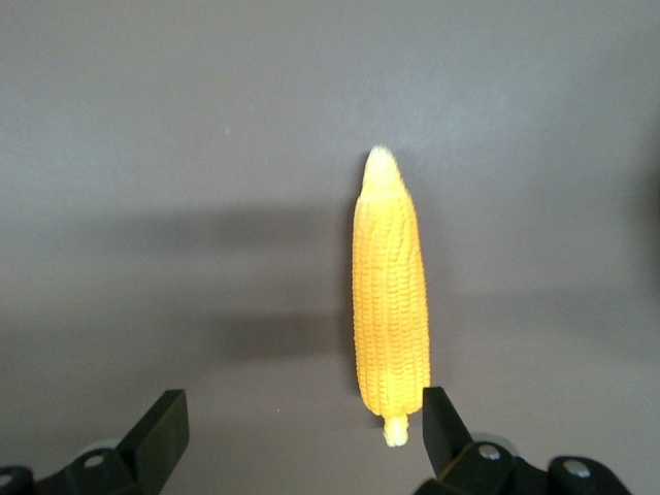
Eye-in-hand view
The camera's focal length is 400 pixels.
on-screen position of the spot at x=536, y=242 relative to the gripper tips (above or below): above
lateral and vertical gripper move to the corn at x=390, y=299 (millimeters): 47 to the right / 19 up
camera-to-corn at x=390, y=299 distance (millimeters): 244
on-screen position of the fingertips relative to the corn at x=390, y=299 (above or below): below
